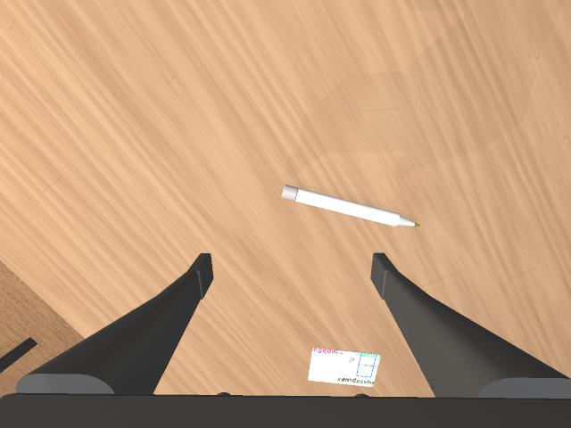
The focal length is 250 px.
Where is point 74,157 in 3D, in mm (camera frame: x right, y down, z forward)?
(-218, -59, 255)

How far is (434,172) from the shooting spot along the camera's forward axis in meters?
0.245

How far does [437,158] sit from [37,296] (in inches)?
63.09

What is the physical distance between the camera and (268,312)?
300 mm

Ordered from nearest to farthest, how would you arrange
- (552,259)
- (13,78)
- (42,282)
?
1. (13,78)
2. (552,259)
3. (42,282)

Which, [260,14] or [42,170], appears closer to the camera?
[260,14]

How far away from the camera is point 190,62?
0.226m

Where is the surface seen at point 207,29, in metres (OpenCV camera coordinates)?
(-0.069, -0.163, 0.218)

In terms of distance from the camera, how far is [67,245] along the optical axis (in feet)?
0.935

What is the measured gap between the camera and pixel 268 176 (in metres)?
0.253

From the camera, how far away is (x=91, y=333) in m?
0.320

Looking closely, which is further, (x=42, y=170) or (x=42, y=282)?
(x=42, y=282)

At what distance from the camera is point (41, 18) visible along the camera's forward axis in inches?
8.69

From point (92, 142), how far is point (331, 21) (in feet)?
0.838

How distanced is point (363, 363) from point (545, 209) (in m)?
0.264

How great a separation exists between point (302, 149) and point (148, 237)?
0.645 ft

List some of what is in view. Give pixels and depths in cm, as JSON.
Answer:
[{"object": "marker", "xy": [345, 207], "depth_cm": 24.4}, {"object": "card", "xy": [343, 366], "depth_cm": 31.8}]

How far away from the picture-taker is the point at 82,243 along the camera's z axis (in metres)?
0.284
